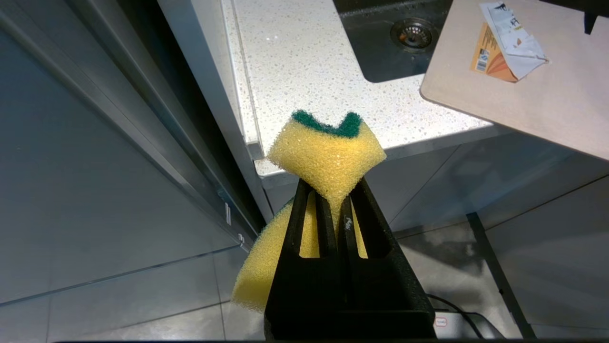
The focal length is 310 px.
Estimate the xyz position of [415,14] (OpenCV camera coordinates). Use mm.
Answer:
(271, -408, 778)

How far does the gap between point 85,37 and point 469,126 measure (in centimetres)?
38.9

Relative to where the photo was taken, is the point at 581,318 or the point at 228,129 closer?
the point at 228,129

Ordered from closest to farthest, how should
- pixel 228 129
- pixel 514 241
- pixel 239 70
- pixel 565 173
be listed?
pixel 228 129, pixel 239 70, pixel 565 173, pixel 514 241

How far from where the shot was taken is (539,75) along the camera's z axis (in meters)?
0.413

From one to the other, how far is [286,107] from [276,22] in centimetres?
15.6

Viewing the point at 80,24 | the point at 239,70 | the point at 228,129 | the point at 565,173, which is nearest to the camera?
the point at 80,24

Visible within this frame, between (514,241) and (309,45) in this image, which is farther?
(514,241)

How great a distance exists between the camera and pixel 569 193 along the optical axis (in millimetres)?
723

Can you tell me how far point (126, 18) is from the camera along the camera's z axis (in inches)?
6.79

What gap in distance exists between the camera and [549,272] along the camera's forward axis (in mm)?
856

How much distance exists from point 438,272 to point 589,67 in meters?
0.889

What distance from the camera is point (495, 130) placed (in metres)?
0.397

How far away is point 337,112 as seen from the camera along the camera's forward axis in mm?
392

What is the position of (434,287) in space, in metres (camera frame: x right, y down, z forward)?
(0.461, 0.406, 1.125)

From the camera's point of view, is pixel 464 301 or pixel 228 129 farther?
pixel 464 301

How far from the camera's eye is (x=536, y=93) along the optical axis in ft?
1.316

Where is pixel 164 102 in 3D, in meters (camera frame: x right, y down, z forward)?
(-0.101, -0.051, 0.215)

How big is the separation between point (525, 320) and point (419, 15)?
1023 millimetres

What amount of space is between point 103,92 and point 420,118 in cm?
33.5

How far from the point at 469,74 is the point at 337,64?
0.178 m

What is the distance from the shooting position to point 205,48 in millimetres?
200

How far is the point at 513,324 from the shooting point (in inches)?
41.95
